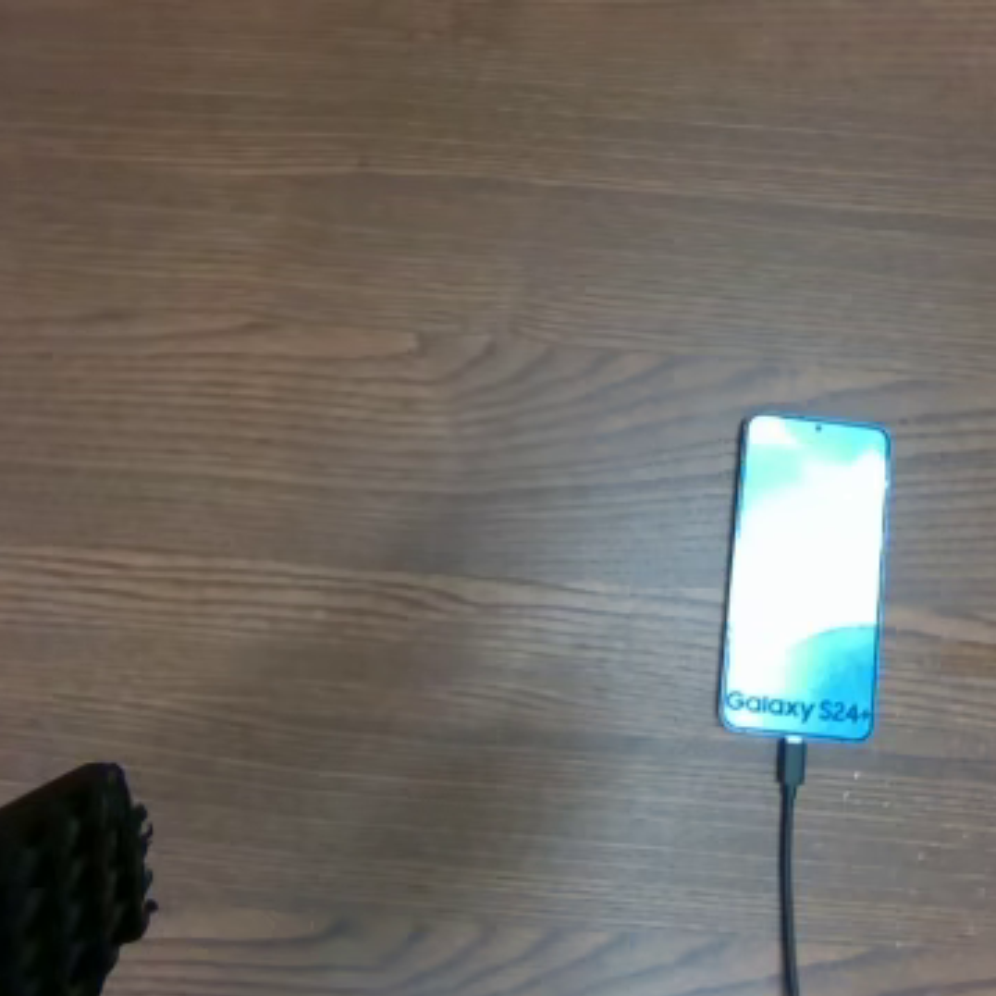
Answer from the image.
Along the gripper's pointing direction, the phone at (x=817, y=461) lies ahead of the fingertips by 34.5 cm.
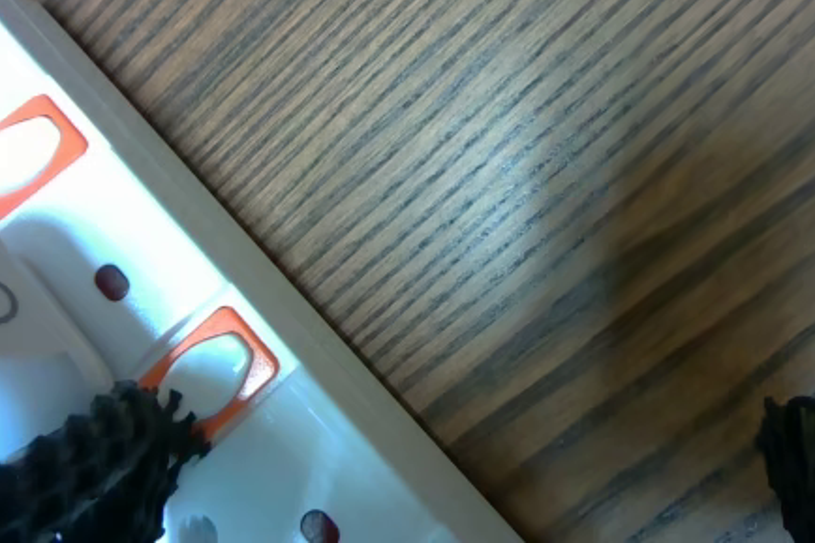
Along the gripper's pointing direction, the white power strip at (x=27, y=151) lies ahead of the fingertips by 3.3 cm.
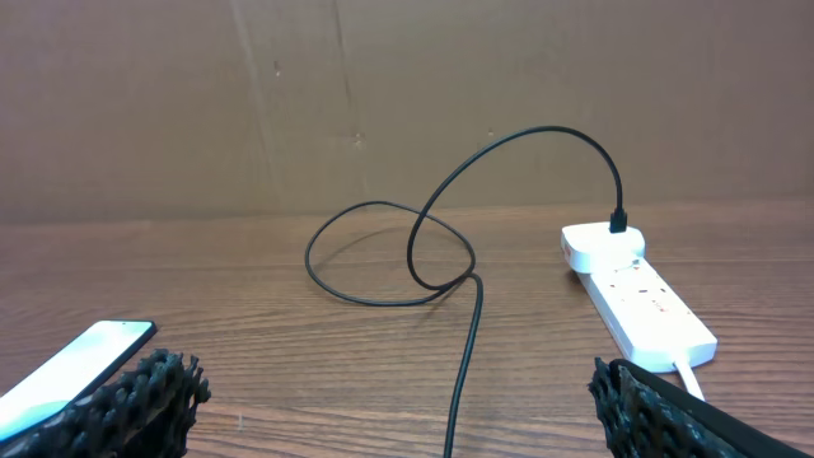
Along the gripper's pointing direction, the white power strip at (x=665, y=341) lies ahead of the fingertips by 17.4 cm.
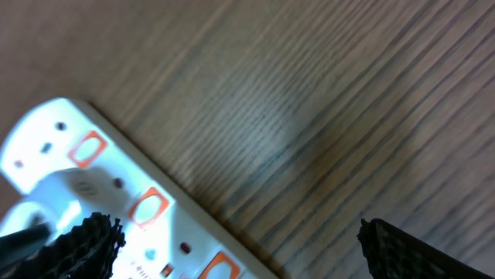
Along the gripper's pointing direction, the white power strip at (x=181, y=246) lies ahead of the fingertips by 3.1 cm.
